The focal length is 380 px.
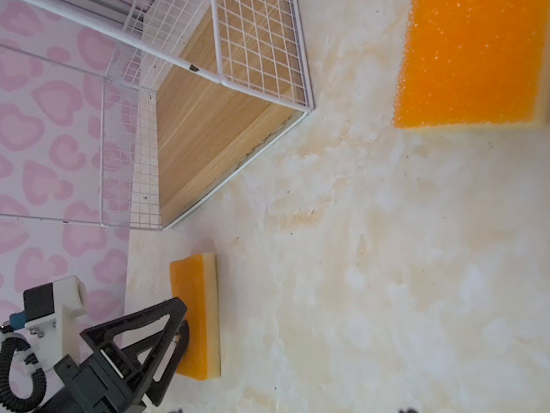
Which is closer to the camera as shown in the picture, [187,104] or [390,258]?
[390,258]

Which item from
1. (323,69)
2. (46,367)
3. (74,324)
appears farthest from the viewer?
(74,324)

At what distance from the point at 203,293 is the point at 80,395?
0.13 metres

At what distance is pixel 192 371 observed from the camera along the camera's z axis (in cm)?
38.4

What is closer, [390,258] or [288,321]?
[390,258]

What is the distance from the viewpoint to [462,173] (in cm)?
19.5

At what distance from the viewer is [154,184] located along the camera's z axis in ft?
1.87

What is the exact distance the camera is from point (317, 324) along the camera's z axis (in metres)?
0.27

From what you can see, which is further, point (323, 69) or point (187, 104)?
point (187, 104)

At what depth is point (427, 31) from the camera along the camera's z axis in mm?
196

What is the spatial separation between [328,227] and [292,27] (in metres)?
0.16

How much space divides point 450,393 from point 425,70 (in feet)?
0.51

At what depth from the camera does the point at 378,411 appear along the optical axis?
0.728 ft

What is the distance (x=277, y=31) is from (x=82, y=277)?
0.57 metres

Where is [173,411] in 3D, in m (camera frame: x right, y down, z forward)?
(-0.120, 0.231, 0.452)

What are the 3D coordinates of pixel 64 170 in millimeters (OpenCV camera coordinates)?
(-370, -58, 682)

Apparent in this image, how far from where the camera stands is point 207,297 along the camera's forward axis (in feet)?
1.24

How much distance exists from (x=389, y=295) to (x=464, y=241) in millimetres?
55

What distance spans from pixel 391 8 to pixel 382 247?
0.14 meters

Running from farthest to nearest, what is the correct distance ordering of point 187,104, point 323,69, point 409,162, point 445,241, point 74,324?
point 187,104 > point 74,324 > point 323,69 > point 409,162 > point 445,241

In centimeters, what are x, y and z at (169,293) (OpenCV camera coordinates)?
(-13.6, 10.7, 49.3)

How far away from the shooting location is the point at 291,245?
30.2 centimetres

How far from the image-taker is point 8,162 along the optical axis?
636 mm
